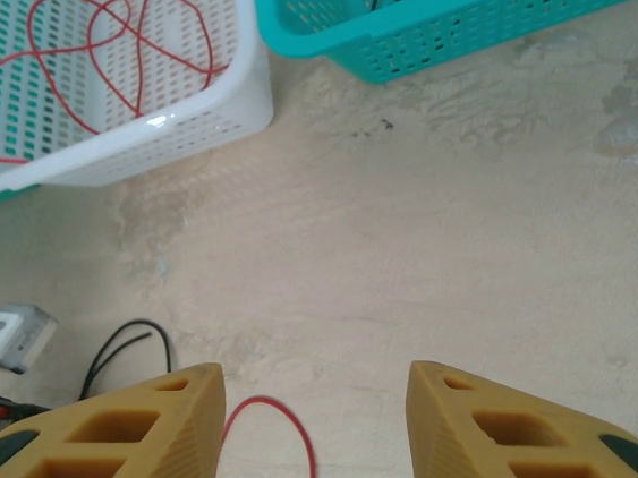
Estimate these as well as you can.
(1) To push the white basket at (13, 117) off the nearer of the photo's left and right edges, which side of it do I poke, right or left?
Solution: right
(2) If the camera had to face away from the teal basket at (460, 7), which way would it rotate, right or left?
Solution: left
